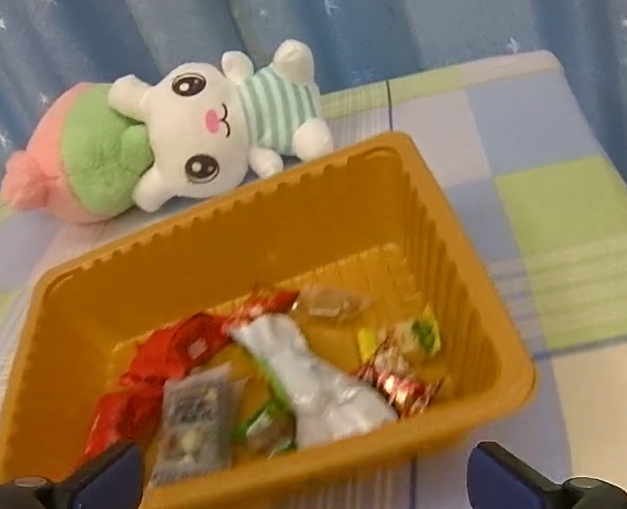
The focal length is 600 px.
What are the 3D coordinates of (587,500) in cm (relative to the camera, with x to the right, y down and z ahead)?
(4.3, 3.7, 8.3)

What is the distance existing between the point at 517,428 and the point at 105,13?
0.73m

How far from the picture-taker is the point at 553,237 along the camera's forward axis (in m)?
0.36

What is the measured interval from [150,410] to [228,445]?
6.4 cm

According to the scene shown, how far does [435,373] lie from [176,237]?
0.616 ft

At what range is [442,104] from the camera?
554 mm

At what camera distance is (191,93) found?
507mm

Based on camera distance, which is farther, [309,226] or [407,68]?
[407,68]

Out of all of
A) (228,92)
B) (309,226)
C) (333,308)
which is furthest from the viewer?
(228,92)

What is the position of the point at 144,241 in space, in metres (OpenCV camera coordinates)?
(-0.111, -0.010, 0.394)

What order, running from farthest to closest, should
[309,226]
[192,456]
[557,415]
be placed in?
[309,226]
[192,456]
[557,415]

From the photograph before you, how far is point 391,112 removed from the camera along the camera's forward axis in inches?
22.66

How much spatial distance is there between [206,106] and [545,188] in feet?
0.93

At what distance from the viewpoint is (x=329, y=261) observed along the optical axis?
15.95 inches

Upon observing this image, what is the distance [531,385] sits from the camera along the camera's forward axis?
0.716ft

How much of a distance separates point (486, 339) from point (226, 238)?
0.20m

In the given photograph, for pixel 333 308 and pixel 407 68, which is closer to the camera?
pixel 333 308

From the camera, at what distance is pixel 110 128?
528 millimetres

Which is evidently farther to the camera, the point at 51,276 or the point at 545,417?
the point at 51,276

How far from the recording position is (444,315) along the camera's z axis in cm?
30.9

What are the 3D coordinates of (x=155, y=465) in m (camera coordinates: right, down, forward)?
(-0.083, 0.110, 0.301)

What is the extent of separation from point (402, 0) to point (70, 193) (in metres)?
0.41

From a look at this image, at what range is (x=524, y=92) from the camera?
1.727 ft
